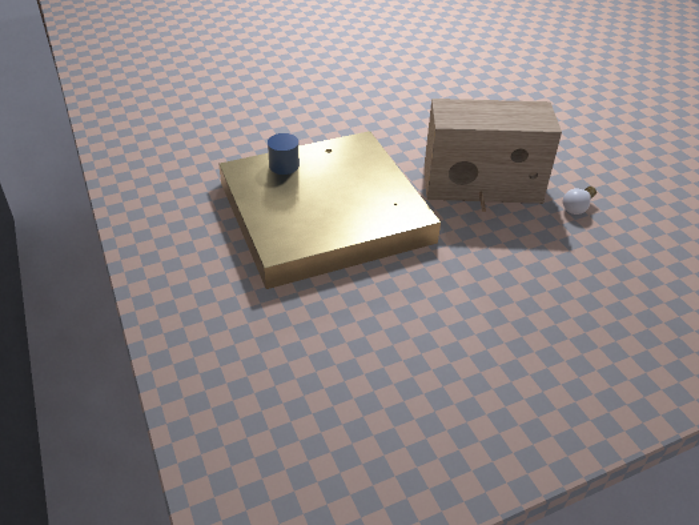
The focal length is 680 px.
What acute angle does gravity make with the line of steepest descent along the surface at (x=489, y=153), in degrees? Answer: 0
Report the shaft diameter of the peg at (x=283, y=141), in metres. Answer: 0.04
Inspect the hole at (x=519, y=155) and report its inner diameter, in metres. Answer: 0.02
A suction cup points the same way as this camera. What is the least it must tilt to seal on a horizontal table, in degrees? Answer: 46
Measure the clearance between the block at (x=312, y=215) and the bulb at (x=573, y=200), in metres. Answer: 0.16
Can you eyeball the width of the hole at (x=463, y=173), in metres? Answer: 0.04
